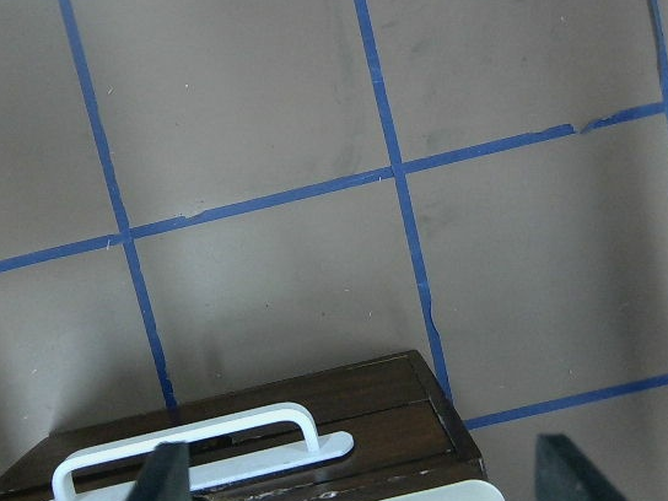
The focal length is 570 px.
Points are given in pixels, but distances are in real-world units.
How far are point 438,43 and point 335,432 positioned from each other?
0.325 metres

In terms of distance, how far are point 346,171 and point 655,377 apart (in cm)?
33.2

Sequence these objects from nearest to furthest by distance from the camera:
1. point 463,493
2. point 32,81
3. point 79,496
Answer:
1. point 463,493
2. point 79,496
3. point 32,81

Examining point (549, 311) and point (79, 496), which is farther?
point (549, 311)

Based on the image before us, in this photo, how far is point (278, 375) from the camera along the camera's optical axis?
0.512 m

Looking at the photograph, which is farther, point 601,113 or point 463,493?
point 601,113

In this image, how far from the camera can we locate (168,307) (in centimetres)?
50.4

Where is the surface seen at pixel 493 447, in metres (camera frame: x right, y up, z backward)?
(0.144, -0.179, -0.525)

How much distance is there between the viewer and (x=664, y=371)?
52.1cm

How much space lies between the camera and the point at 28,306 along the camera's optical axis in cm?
50.0

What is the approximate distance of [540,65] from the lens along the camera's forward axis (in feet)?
1.597

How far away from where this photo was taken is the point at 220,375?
51.2 cm

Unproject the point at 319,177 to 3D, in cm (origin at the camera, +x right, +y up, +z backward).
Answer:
(-1.2, 6.3, -49.3)

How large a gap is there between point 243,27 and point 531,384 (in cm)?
40.1

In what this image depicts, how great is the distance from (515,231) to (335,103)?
19.1 centimetres

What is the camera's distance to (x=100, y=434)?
0.486m

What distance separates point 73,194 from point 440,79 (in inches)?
13.05

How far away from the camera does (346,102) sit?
0.486 meters

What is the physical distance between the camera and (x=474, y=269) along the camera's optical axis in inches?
19.91

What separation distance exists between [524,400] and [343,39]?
1.166ft

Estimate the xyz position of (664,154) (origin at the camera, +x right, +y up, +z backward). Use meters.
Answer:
(0.284, 0.083, -0.498)

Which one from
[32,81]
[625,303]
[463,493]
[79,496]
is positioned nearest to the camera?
[463,493]
